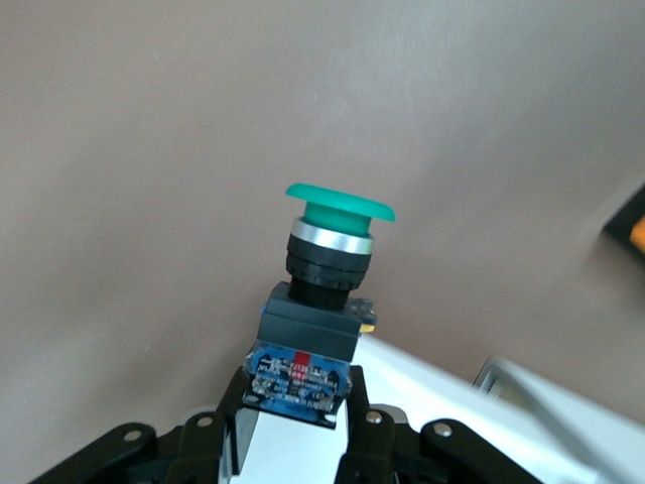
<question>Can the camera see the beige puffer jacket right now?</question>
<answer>Nope</answer>
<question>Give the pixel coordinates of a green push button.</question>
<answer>(x=338, y=248)</answer>
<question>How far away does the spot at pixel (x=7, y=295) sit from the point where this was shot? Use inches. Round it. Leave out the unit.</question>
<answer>13</answer>
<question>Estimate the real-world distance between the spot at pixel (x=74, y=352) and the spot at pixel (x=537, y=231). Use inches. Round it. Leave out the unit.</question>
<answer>16</answer>
